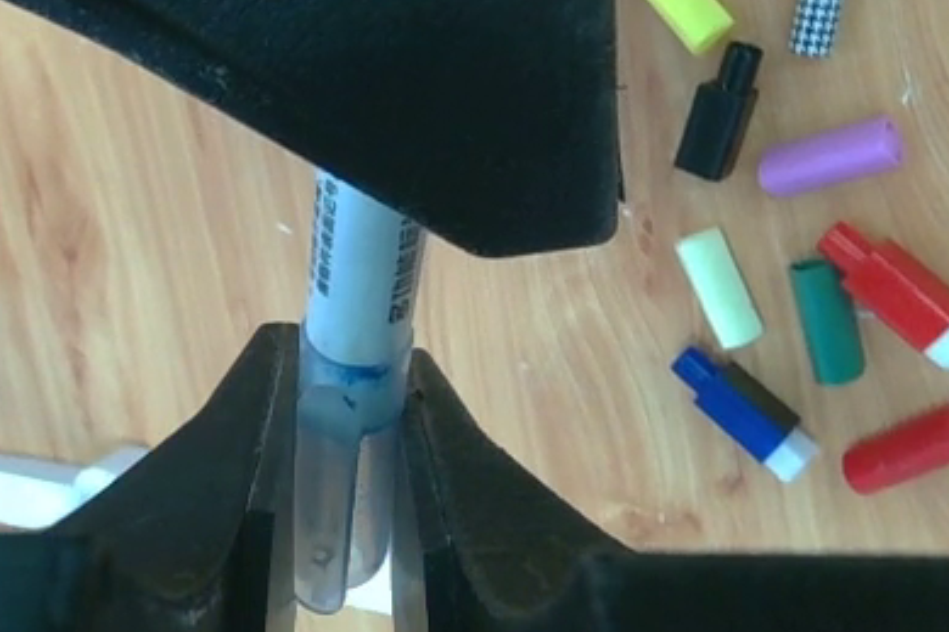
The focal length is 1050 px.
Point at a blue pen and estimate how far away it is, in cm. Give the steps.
Location: (731, 397)
Edge pixels: (682, 352), (804, 463)
Span in pixels = sqrt((804 - 682)^2 + (463 - 352)^2) = 165 px
Physical span: about 4.1 cm
Distance from the camera = focal length * physical span / span in pixels = 1050 * 4.1 / 165 = 26.1 cm
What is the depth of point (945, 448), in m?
0.242
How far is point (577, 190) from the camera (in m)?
0.085
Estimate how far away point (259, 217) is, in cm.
38.9
